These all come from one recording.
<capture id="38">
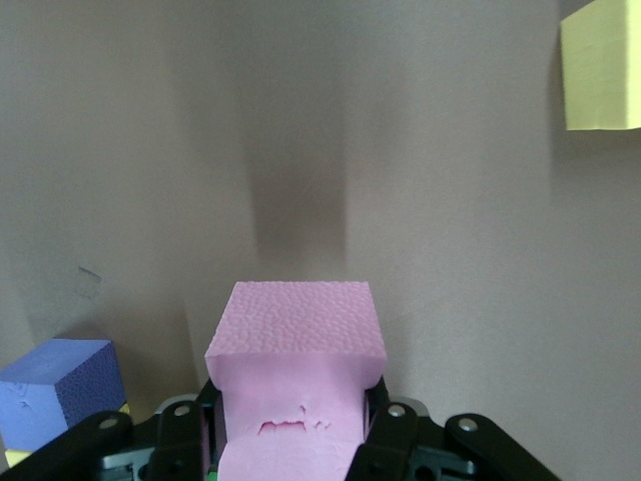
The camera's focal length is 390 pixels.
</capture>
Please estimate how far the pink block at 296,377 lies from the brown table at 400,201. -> Approximately 15.3 centimetres
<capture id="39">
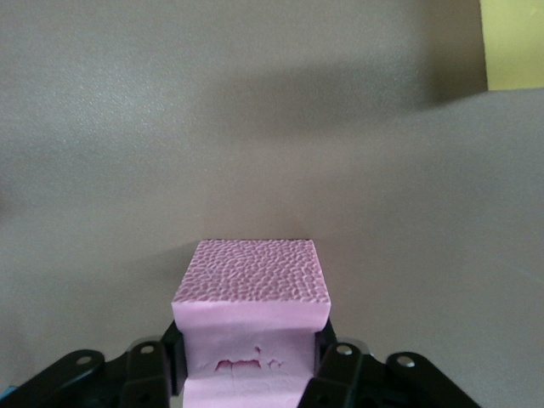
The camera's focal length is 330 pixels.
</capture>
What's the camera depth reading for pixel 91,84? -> Approximately 15.4 centimetres
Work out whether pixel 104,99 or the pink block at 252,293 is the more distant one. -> Pixel 104,99
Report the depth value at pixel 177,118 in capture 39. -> Approximately 16.0 centimetres
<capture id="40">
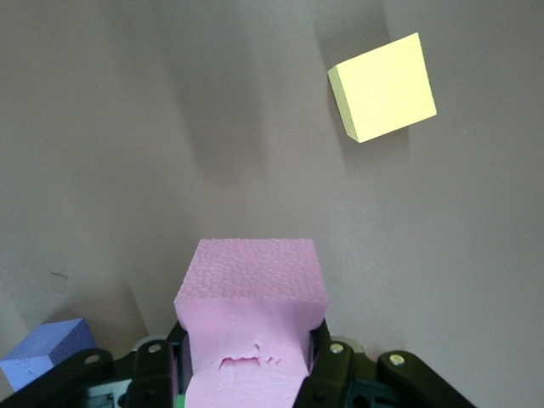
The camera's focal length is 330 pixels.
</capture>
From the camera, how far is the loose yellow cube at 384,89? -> Approximately 24.1 centimetres
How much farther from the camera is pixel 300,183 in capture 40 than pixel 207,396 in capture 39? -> 18.7 centimetres
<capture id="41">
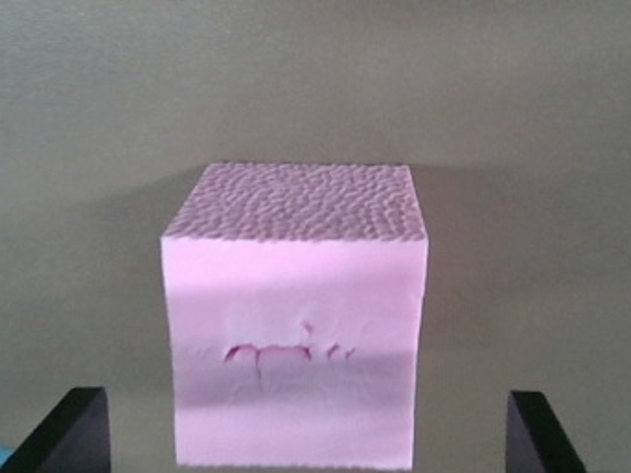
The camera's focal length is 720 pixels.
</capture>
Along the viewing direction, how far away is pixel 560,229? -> Approximately 22.5 centimetres
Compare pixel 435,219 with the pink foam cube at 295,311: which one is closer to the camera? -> The pink foam cube at 295,311
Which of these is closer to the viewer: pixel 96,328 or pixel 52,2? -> Pixel 52,2
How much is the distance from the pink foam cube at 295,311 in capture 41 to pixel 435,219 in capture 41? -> Approximately 7.2 centimetres
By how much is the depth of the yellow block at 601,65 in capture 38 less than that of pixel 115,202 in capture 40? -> 15.9 centimetres
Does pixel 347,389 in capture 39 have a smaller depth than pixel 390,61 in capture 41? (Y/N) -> Y
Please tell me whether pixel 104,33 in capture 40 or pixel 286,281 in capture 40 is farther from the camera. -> Pixel 104,33 in capture 40
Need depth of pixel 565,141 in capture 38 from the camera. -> Approximately 23.4 centimetres
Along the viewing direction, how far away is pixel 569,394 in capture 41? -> Approximately 24.9 centimetres
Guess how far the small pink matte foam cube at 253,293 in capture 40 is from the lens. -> Approximately 14.1 centimetres
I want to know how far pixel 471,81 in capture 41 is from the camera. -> Approximately 20.8 centimetres
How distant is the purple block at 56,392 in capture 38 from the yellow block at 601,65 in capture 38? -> Approximately 38.1 centimetres
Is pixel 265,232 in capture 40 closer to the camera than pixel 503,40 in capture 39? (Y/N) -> N
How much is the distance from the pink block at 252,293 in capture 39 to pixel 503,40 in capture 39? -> Approximately 15.4 centimetres
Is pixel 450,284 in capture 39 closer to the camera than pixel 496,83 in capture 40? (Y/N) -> Y
